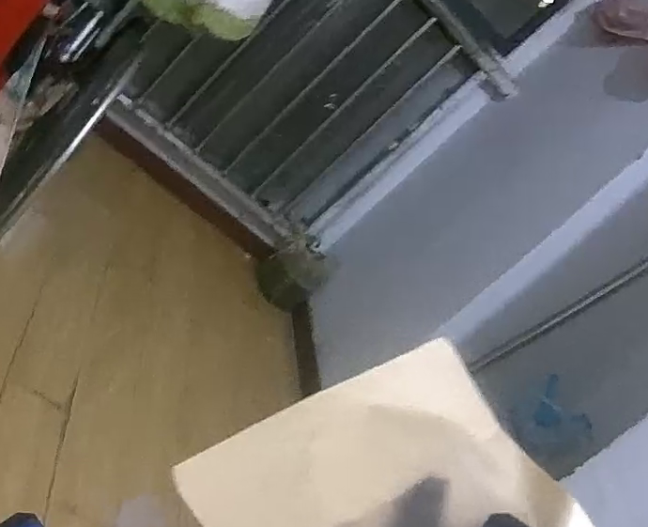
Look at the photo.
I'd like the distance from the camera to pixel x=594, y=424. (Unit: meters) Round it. Somewhere near 1.63 meters.
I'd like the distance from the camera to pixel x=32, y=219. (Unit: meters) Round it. Somewhere near 1.54 meters.
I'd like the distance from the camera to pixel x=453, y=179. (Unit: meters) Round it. Somewhere near 2.15 meters.
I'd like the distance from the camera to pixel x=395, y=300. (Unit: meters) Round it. Somewhere near 1.97 meters.
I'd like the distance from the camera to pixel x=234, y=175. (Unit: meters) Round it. Somewhere near 2.29 meters.
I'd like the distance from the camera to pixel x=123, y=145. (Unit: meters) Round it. Somewhere near 2.16 meters.
